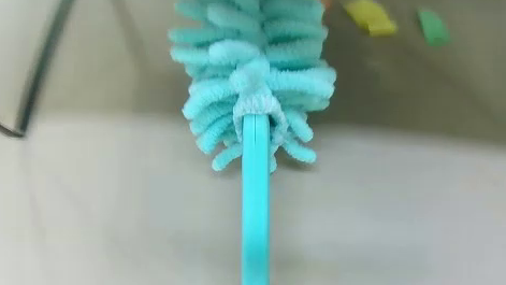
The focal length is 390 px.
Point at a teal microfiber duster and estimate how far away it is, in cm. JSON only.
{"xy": [250, 58], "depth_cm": 13.6}
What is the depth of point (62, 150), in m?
0.253
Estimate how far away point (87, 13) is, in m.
0.276
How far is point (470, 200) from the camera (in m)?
0.207
